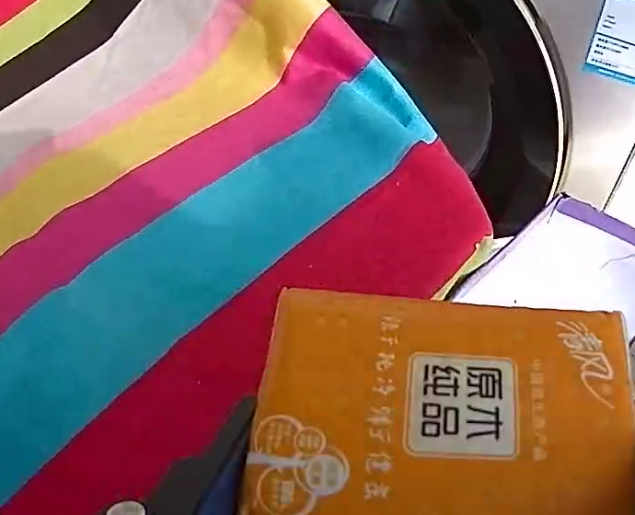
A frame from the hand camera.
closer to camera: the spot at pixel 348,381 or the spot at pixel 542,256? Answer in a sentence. The spot at pixel 348,381 is the nearer one.
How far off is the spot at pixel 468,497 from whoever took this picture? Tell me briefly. 3.4 inches, roughly.
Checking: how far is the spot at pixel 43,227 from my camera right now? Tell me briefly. Depth: 10.2 inches.
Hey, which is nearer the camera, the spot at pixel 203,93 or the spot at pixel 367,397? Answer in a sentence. The spot at pixel 367,397 is nearer.
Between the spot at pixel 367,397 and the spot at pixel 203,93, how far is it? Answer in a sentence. I'd say 11.3 inches.
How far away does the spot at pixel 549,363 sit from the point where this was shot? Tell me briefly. 3.8 inches from the camera.
